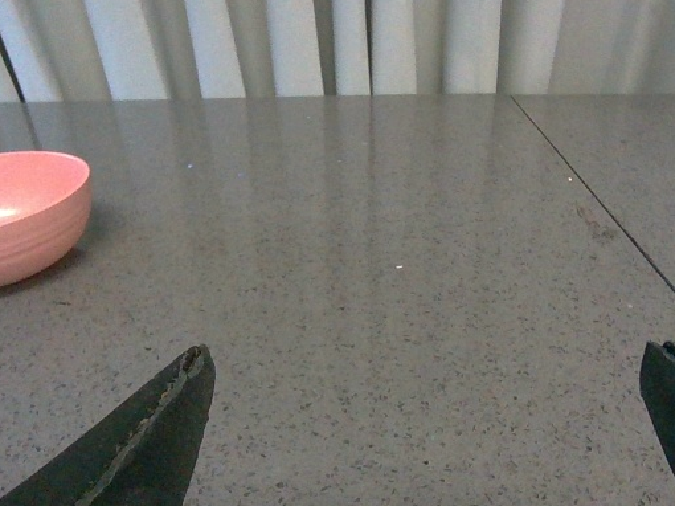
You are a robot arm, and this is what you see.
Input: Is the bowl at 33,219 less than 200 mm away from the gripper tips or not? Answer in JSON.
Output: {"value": false}
